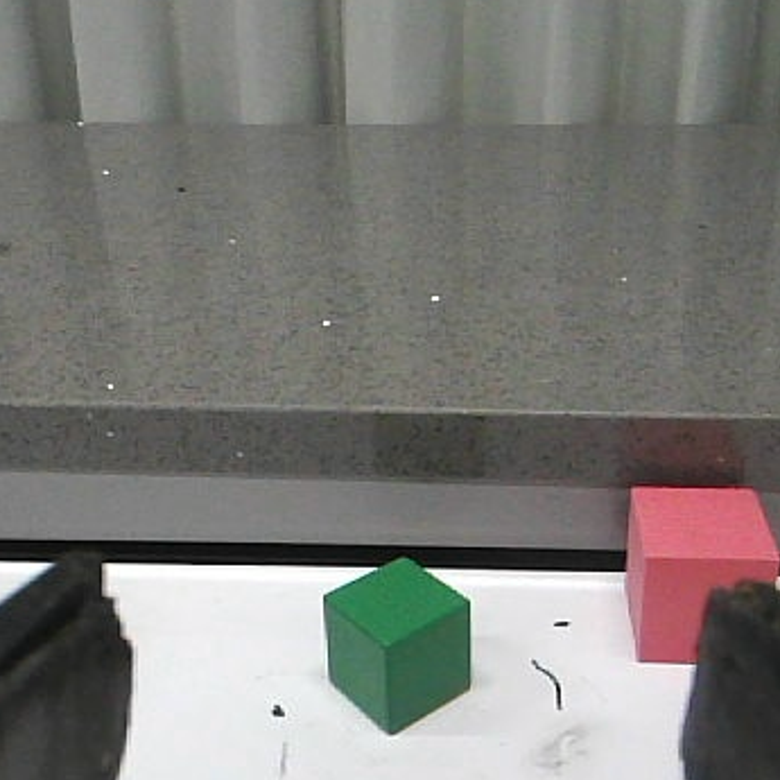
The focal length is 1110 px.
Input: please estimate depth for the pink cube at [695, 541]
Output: 50.8 cm
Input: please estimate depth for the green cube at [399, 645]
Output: 46.8 cm
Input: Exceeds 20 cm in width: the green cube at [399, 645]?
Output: no
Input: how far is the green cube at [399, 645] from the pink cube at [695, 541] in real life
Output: 14.6 cm
